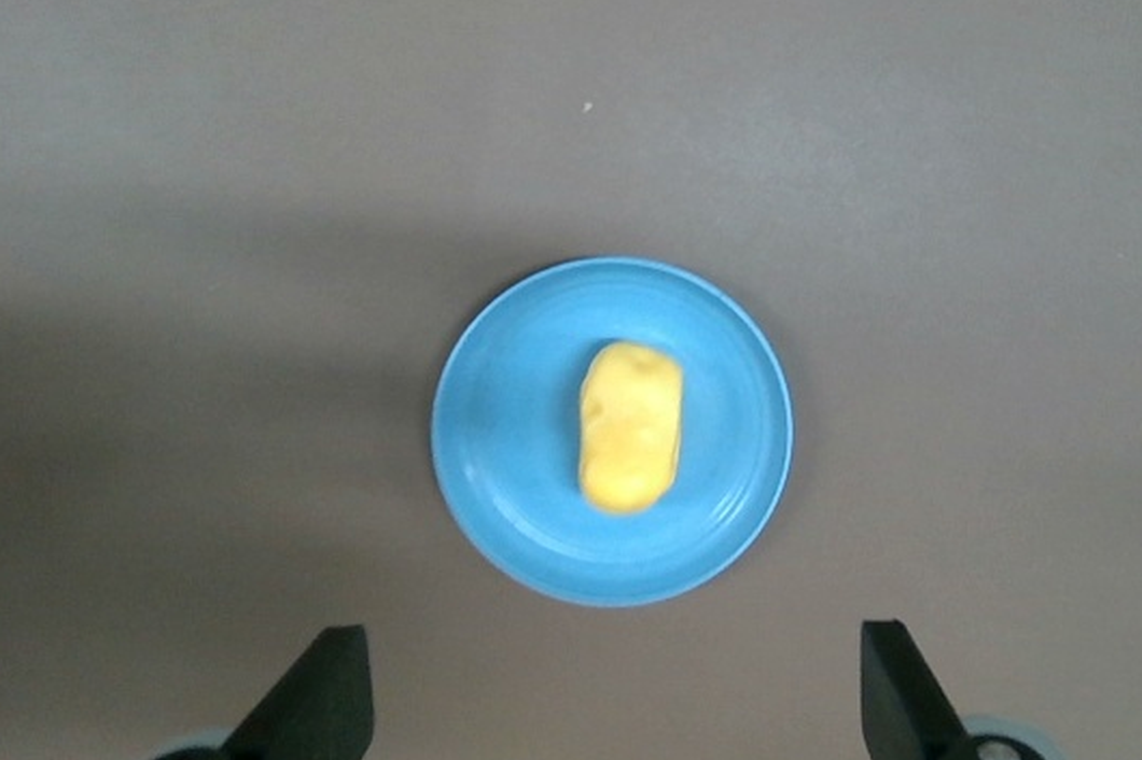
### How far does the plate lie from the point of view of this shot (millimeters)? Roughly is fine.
roughly 466 mm

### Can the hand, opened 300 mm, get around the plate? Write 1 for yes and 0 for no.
1

